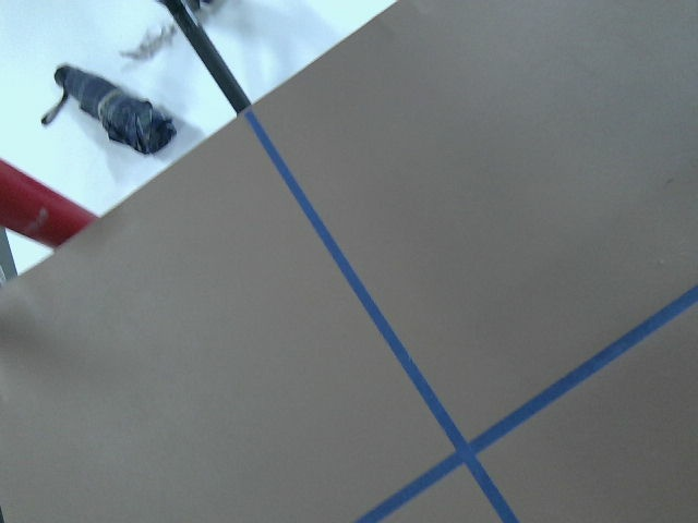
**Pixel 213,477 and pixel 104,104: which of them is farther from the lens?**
pixel 104,104

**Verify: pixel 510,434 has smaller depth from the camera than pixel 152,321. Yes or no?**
Yes

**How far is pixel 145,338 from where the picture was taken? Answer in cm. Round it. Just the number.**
49

